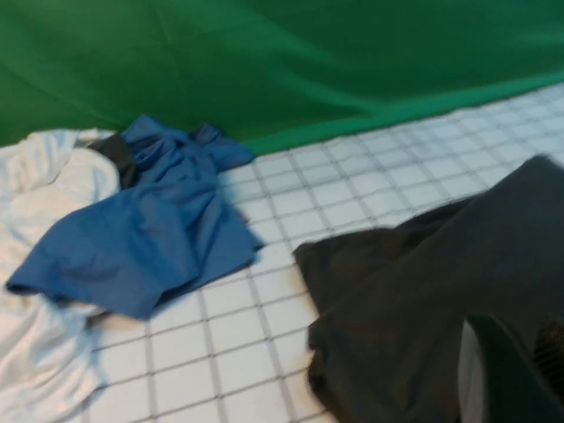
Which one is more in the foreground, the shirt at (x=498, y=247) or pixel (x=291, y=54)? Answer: The shirt at (x=498, y=247)
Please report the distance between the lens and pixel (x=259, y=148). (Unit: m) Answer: 0.689 m
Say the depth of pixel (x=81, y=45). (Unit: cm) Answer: 59.6 cm
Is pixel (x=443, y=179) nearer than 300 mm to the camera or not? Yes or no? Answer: No
